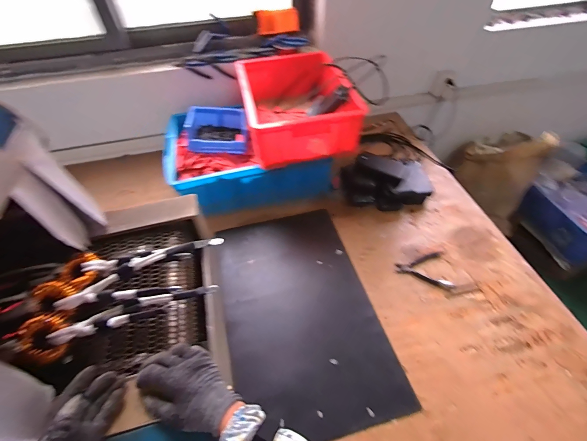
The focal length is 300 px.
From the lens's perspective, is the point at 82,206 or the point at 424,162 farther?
the point at 424,162

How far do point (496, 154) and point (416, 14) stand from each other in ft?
2.243

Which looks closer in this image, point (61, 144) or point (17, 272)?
point (17, 272)

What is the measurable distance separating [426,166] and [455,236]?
305mm

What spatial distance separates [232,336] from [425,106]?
1154mm

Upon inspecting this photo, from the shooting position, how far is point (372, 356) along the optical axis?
644 mm

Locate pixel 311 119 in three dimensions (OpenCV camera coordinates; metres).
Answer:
(0.044, -0.249, 0.735)

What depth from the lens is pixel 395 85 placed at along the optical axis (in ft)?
3.847

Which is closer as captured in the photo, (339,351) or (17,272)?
(17,272)

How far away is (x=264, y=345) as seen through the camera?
69.1 centimetres

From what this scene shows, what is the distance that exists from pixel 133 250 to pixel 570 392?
0.942 metres

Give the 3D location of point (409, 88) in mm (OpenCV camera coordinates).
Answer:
(464, -527, 1186)

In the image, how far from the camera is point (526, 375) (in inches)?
24.00

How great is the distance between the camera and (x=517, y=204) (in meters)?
1.471

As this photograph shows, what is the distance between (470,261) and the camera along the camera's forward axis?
797mm

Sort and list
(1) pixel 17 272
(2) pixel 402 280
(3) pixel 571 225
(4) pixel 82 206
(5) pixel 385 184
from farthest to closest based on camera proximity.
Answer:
1. (3) pixel 571 225
2. (5) pixel 385 184
3. (2) pixel 402 280
4. (4) pixel 82 206
5. (1) pixel 17 272

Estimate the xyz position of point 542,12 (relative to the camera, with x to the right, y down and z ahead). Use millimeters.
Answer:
(1021, -848, 1215)

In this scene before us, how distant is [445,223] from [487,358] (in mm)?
386

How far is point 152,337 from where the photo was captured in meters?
0.504

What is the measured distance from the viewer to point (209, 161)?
87.0 cm

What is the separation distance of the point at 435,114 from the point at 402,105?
14.8cm

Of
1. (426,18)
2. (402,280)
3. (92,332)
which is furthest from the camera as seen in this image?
(426,18)

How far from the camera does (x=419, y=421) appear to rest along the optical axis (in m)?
0.580
